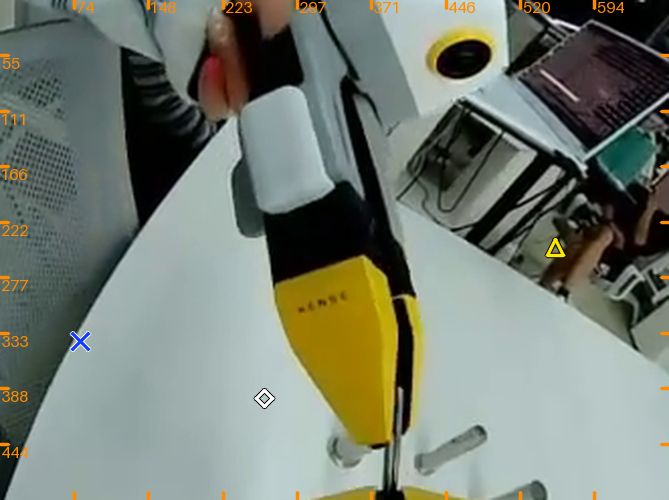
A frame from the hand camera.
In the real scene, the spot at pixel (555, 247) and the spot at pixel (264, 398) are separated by 2.366 meters, point to point.
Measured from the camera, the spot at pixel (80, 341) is 0.231 meters away.
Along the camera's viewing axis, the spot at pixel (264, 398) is 0.270 meters out.
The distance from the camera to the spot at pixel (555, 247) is 2.237 meters.
